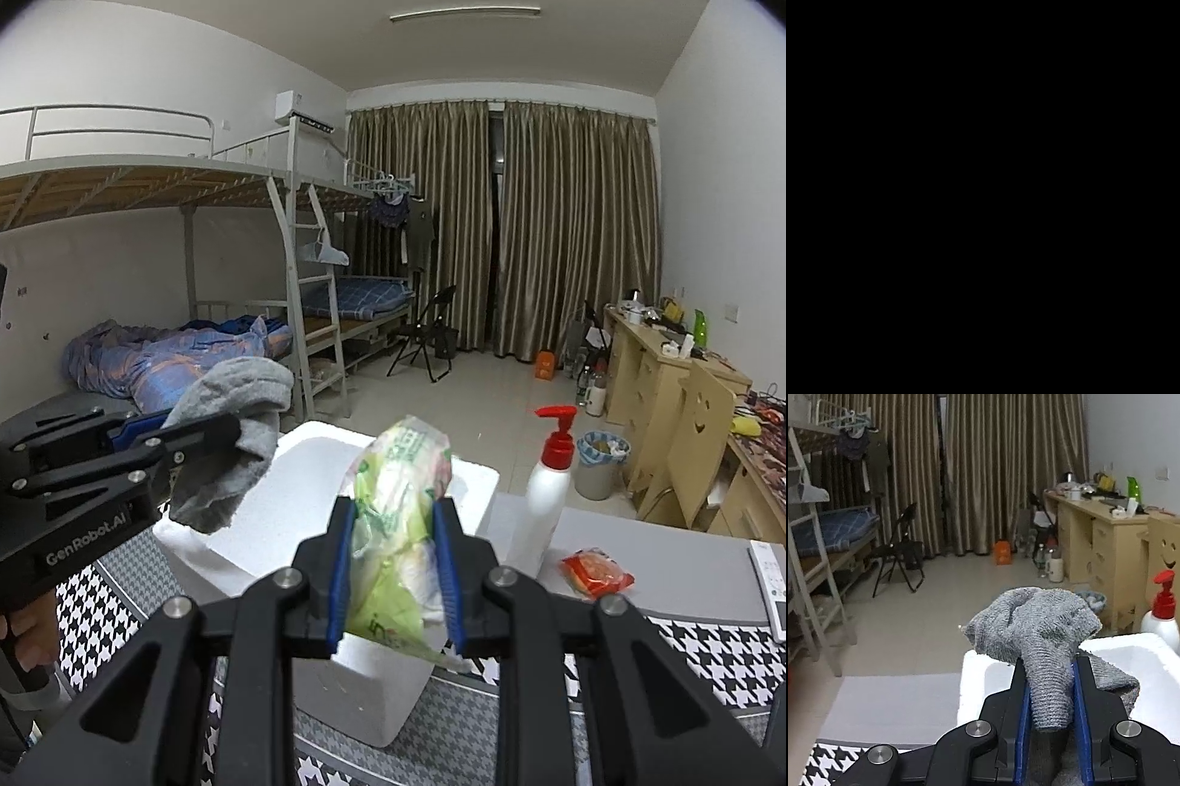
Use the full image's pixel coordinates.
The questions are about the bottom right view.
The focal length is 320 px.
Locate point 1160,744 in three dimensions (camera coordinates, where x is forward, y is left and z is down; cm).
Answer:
(6.5, -4.2, 4.0)

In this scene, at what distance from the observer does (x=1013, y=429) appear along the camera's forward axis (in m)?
3.39

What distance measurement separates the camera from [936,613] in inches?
97.18

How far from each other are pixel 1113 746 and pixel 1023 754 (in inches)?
0.94

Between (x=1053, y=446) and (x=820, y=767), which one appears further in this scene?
(x=1053, y=446)

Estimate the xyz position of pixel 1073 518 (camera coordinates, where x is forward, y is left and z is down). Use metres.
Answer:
(2.498, -0.713, -0.588)

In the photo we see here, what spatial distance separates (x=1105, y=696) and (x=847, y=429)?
3.02 m

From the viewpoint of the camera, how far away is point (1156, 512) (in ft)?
6.33

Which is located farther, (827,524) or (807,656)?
(827,524)

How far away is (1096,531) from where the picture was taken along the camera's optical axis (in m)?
1.99

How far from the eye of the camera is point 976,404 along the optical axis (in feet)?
10.67

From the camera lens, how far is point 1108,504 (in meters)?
2.25

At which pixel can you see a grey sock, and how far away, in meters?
(1044,637), 0.115 meters

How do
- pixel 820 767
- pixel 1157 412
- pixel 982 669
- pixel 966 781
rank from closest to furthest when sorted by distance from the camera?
pixel 966 781 → pixel 982 669 → pixel 820 767 → pixel 1157 412

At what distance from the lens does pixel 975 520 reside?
3.72 meters

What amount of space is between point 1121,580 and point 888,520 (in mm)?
2824

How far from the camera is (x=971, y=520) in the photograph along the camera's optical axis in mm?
3743

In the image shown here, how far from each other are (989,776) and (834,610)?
2111 mm
